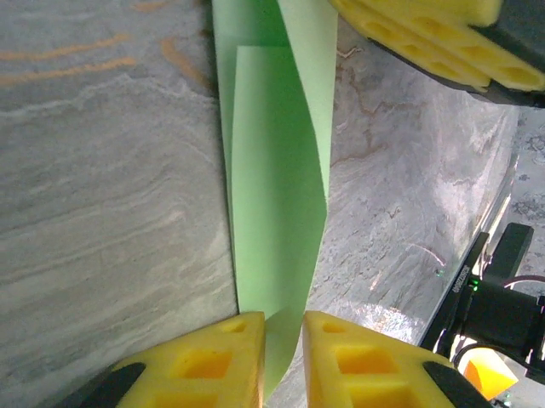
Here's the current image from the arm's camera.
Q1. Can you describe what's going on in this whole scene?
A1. A gripper with yellow fingers is positioned over a folded piece of light green paper lying on a grey, veined surface. Another yellow and black gripper-like part reaches in from the top right. Along the right side there is black equipment with small green lights and a bright orange-yellow piece.

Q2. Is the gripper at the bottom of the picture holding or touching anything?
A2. Its yellow fingertips are right at the near end of the folded green paper, but it isn't clear whether they are gripping it.

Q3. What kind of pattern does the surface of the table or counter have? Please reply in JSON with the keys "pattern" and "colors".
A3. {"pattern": "wavy, marble-like veins", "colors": ["grey", "white", "brown"]}

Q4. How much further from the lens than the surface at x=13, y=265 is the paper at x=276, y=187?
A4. 3.6 cm

